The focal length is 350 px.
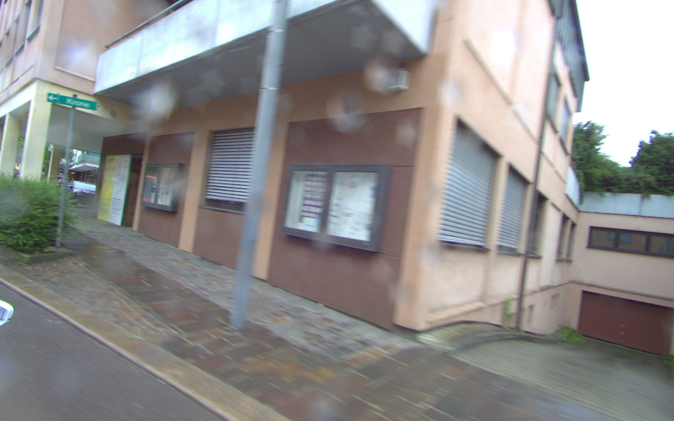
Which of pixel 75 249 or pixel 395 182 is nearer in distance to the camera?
pixel 395 182

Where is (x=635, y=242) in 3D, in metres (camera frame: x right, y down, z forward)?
(17.26, 1.26, 20.15)

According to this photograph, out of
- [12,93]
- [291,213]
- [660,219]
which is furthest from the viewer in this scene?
[660,219]

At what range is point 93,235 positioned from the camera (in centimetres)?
879

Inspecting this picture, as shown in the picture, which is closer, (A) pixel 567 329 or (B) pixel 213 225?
(B) pixel 213 225

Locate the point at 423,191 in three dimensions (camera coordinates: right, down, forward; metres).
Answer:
(1.13, -0.37, 4.62)

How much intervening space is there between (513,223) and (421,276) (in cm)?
485

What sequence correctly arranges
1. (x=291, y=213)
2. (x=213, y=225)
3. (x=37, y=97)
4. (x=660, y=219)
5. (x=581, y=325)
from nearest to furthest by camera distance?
(x=291, y=213) < (x=213, y=225) < (x=37, y=97) < (x=660, y=219) < (x=581, y=325)

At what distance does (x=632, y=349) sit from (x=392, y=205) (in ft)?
58.4

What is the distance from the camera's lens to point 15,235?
5.84 meters

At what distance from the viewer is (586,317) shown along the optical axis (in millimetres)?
17263

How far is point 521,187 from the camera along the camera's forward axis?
855cm

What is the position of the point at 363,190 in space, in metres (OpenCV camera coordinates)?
(0.38, -0.43, 5.32)

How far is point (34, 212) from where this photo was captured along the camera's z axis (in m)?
6.10

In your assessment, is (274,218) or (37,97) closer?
(274,218)

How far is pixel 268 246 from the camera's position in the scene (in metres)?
6.47

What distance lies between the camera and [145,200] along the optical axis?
10123 mm

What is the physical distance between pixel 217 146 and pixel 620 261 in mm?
18577

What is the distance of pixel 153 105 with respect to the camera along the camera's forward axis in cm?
945

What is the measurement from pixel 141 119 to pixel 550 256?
46.1 feet

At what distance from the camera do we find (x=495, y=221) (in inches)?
261

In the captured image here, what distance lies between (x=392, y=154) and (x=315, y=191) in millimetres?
1594

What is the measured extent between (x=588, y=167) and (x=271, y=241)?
16829 mm
